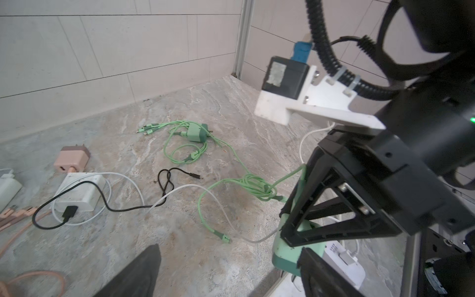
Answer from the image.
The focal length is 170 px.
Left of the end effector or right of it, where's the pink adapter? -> left
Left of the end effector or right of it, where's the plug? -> right
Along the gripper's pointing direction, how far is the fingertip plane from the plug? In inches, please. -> 1.5
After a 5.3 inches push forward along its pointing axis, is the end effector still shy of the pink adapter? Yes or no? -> Yes.
